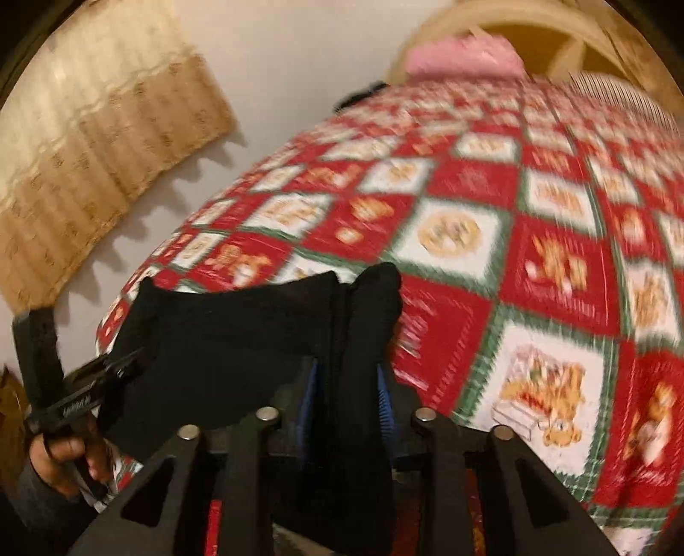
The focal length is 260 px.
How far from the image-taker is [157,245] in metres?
1.067

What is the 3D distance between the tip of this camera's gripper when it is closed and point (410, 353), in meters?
0.039

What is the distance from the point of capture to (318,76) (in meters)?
1.439

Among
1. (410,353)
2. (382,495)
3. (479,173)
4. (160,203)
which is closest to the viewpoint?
(382,495)

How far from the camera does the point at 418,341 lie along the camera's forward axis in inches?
5.76

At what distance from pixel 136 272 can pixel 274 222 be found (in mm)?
382

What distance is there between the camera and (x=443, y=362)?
13.3cm

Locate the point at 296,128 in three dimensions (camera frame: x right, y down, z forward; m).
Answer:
(-0.319, -1.109, 1.486)

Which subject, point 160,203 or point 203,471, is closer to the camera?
point 203,471

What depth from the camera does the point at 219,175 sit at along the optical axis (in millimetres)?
1220

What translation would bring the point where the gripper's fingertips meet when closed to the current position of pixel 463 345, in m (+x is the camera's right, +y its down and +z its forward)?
(0.066, -0.008, 0.005)

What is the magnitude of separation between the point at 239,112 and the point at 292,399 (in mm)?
1628

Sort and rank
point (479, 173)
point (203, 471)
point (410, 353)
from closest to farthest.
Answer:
point (203, 471) → point (410, 353) → point (479, 173)

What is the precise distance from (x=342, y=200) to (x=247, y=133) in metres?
1.389

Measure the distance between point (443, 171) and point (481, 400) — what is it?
23.7 centimetres

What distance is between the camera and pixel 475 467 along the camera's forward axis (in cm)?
6.4

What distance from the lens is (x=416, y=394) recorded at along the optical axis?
3.47 inches

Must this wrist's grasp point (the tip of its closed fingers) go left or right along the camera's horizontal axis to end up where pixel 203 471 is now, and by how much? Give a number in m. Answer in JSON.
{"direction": "left", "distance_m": 0.043}

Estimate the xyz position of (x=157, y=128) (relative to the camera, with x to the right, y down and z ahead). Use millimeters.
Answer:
(-871, -777, 806)

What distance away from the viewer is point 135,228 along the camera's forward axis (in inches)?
37.27

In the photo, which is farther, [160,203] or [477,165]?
[160,203]

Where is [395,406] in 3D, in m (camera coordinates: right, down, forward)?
(0.017, 0.038, 0.083)

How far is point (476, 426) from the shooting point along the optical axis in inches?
4.11

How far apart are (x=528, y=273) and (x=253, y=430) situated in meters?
0.179

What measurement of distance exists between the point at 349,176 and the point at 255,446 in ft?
1.085

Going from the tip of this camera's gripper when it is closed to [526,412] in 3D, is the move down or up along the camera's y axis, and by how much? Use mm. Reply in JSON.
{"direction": "down", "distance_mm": 22}

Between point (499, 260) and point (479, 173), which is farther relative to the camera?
point (479, 173)
